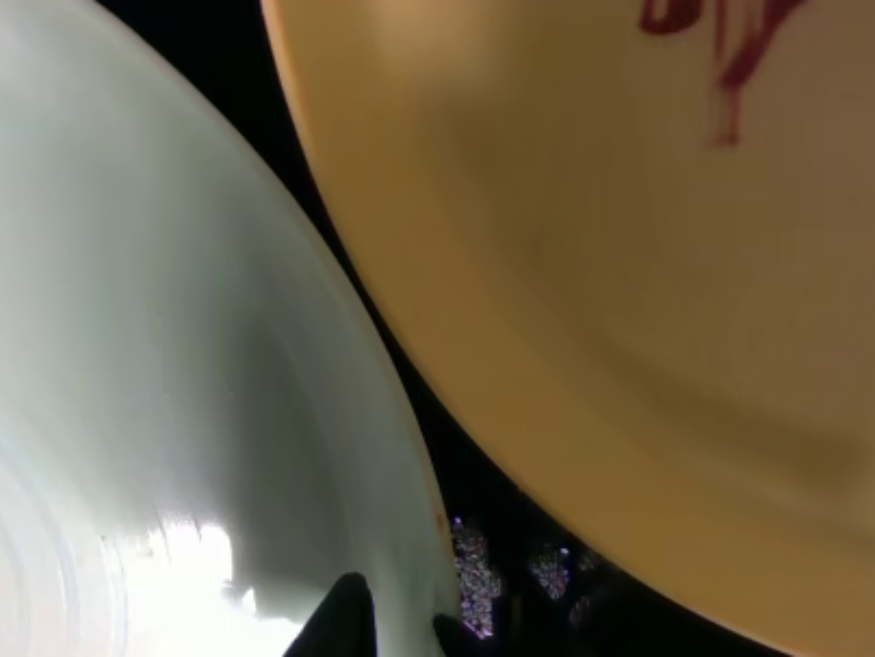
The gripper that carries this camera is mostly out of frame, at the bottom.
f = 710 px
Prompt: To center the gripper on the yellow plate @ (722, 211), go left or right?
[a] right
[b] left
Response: a

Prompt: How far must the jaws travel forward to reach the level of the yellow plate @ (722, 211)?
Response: 1.7 cm

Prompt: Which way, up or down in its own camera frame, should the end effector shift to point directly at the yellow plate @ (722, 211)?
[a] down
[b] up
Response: b

